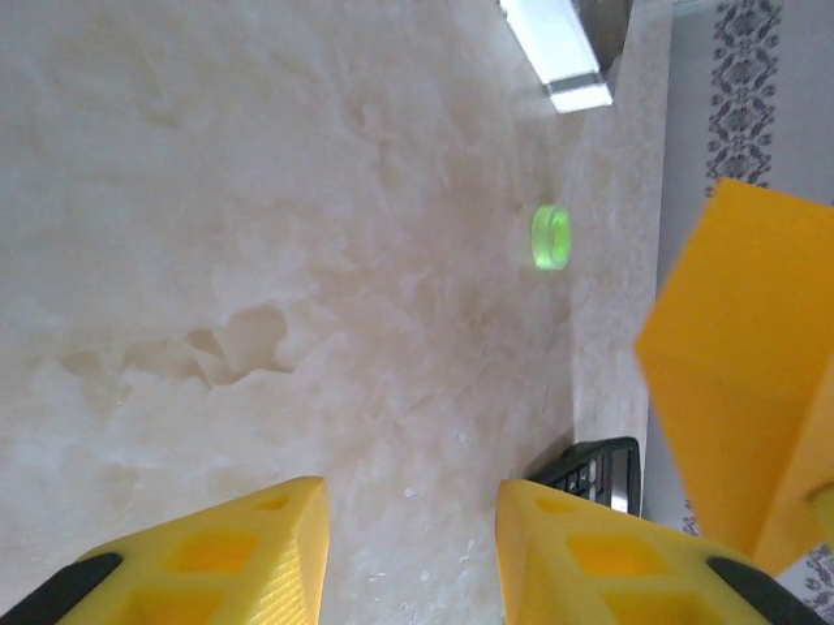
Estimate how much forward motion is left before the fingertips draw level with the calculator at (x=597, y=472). ~251 mm
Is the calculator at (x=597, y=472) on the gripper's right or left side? Right
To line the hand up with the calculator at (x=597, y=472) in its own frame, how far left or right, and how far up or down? Right 152 mm, then down 225 mm
